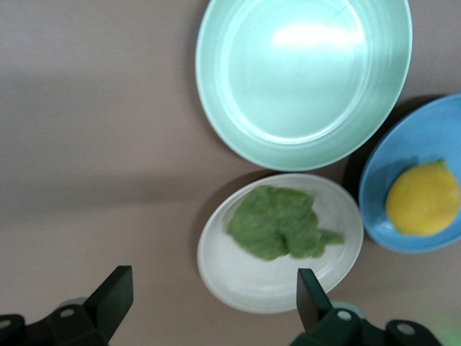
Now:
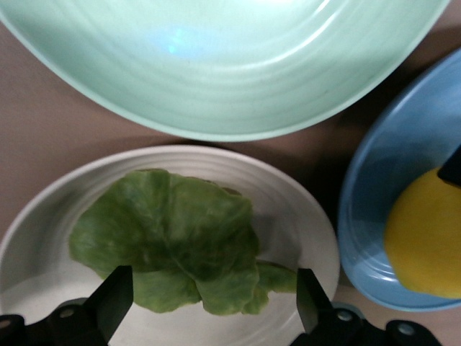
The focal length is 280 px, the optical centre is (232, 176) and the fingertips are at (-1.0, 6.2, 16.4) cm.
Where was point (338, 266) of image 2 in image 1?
[362, 228]
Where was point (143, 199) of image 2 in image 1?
[262, 200]
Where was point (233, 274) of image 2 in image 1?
[306, 235]
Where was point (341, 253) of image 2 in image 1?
[363, 221]
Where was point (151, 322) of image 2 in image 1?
[261, 268]
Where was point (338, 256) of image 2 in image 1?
[362, 223]
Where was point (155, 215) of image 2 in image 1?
[267, 207]
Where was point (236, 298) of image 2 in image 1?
[309, 249]
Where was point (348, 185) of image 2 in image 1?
[362, 184]
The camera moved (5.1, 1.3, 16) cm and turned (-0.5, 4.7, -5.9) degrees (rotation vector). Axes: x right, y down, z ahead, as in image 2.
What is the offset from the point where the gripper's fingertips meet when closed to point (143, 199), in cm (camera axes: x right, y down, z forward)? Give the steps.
In image 1: (262, 200)
Lens distortion: small
Corrected for the turn = (262, 200) rotated by (0.5, -4.7, 5.9) degrees = (236, 199)
Parallax in x = 236 - 143 = 93 px
Pixels from centre = 236 - 232 = 4 px
Depth = (focal length · move right - pixels from centre · move ahead) / parallax = (280 · 5.1 - 4 · 16) / 93 = (1428 - 64) / 93 = 1364 / 93 = 14.7 cm
Right of the camera = (x - centre x) · depth / focal length = (143 - 232) · 14.7 / 280 = -4.7 cm
Down from the camera = (y - centre y) · depth / focal length = (199 - 176) · 14.7 / 280 = 1.2 cm
Offset = (right, down, depth) - fingertips = (-4.7, 1.2, 14.7) - (-1.0, 6.2, 16.4) = (-3.7, -5.0, -1.7) cm
Would the fingertips close on that exact spot? no
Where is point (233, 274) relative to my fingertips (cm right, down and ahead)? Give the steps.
In image 1: (306, 235)
Lens distortion: small
Corrected for the turn = (306, 235) rotated by (0.5, -4.7, 5.9) degrees = (276, 237)
Parallax in x = 276 - 233 = 43 px
Pixels from centre = 276 - 232 = 44 px
Depth = (focal length · move right - pixels from centre · move ahead) / parallax = (280 · 5.1 - 44 · 16) / 43 = (1428 - 704) / 43 = 724 / 43 = 16.8 cm
Right of the camera = (x - centre x) · depth / focal length = (233 - 232) · 16.8 / 280 = 0.1 cm
Down from the camera = (y - centre y) · depth / focal length = (274 - 176) · 16.8 / 280 = 5.9 cm
Offset = (right, down, depth) - fingertips = (0.1, 5.9, 16.8) - (-1.0, 6.2, 16.4) = (1.1, -0.3, 0.4) cm
Would the fingertips close on that exact spot? yes
